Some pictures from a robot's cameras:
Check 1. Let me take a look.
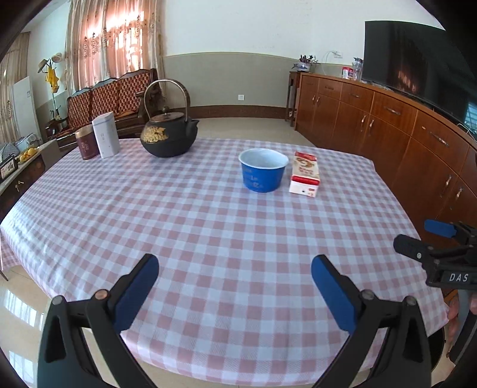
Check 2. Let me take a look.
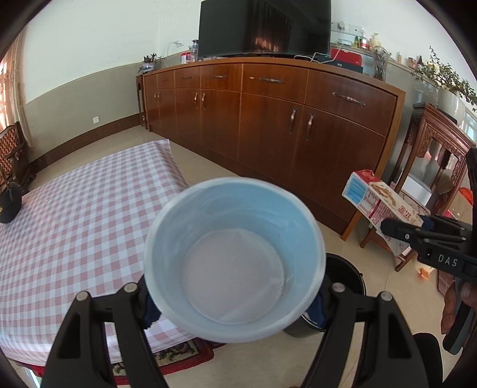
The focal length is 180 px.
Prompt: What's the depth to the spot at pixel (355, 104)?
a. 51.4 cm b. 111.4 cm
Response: a

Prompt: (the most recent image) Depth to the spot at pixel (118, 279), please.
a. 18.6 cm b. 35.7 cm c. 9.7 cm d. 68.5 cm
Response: a

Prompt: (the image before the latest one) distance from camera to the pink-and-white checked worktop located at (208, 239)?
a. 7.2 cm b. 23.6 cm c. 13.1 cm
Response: b

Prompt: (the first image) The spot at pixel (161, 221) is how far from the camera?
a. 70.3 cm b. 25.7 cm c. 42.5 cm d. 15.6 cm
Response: b

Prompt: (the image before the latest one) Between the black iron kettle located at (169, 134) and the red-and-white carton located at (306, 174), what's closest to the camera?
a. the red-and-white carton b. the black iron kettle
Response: a

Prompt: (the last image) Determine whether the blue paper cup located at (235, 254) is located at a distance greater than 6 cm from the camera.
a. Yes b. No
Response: a

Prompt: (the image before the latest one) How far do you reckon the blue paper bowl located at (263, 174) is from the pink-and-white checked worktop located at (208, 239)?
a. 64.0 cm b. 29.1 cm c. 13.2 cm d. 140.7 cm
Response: c

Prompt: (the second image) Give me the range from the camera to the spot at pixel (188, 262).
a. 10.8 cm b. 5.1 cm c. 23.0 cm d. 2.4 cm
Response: a

